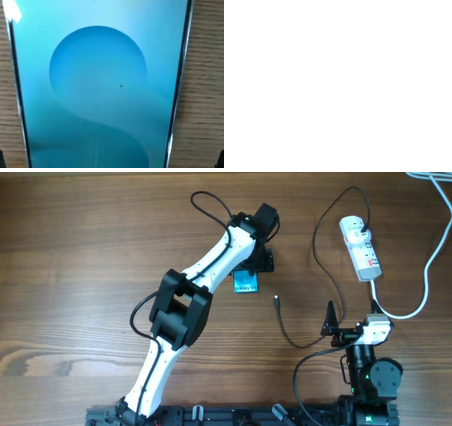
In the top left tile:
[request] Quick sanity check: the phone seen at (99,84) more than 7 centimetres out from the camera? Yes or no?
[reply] Yes
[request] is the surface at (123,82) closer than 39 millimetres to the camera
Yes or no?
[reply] No
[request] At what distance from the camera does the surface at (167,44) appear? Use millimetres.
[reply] 91 millimetres
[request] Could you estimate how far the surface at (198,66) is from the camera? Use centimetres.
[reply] 10.4 centimetres
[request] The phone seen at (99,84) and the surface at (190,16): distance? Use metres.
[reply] 0.048 metres
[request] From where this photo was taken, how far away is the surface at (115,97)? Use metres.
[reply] 0.099 metres
